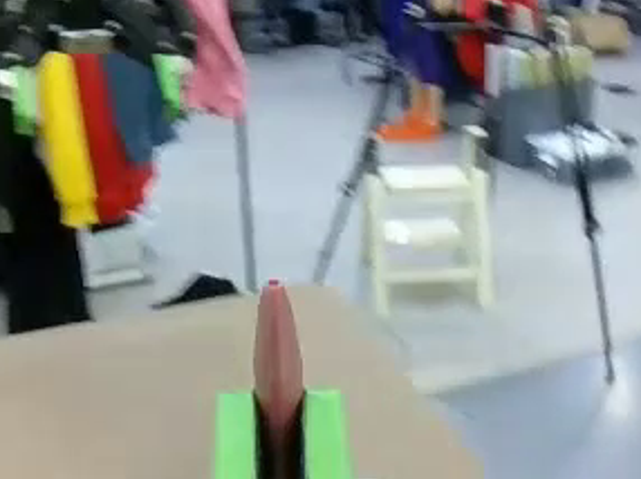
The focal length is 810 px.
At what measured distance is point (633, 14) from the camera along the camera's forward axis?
614.8cm

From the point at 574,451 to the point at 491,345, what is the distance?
591 millimetres

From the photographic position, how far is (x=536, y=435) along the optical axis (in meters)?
2.222

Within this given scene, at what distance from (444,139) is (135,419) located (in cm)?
406.6

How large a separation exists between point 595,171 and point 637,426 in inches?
84.95

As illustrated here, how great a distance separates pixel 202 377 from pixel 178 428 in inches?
3.76

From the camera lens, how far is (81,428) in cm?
78.2

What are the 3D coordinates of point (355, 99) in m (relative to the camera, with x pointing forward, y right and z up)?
(5.729, 0.252, 0.992)

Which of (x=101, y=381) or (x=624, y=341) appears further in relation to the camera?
(x=624, y=341)

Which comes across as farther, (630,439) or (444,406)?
(444,406)

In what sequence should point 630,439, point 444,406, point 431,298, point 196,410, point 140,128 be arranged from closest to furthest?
point 196,410, point 140,128, point 630,439, point 444,406, point 431,298

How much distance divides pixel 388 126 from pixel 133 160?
3.148 m

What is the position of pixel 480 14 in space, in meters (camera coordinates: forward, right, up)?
(3.849, 0.795, 1.099)

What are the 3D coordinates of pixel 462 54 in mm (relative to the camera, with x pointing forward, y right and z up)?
(4422, 800, 1025)

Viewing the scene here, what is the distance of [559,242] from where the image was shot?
3386 millimetres

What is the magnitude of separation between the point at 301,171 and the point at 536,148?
124.8cm

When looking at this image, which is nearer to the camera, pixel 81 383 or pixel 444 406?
pixel 81 383

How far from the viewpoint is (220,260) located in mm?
3386

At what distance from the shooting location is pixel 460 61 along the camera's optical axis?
445.8 centimetres

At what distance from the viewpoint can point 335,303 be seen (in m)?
1.024

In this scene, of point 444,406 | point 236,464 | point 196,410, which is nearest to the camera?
point 236,464

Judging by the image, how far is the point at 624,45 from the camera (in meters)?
6.189

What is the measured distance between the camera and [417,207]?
332.3 cm
